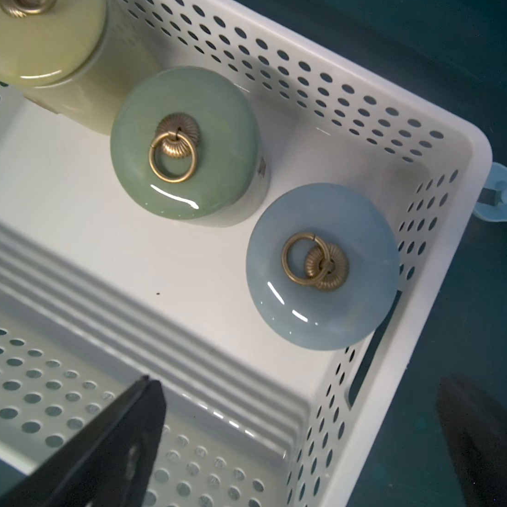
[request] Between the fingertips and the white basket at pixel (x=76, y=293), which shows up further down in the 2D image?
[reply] the fingertips
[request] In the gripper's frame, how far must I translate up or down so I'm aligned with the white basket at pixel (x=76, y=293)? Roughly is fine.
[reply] 0.06 m down
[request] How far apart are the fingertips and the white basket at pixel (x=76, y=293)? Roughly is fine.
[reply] 0.23 m
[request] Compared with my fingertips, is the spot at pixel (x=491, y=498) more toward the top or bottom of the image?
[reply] bottom
